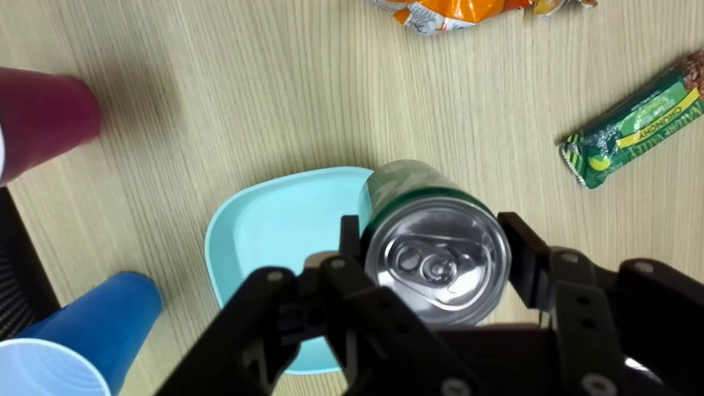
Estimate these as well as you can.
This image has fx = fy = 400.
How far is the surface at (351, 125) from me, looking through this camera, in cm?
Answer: 33.5
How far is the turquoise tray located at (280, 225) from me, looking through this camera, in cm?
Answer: 35.6
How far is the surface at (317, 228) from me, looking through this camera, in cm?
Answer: 35.7
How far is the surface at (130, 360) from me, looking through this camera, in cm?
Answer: 31.0
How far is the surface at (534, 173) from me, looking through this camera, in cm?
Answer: 34.5
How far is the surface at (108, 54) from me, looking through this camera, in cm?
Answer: 31.9
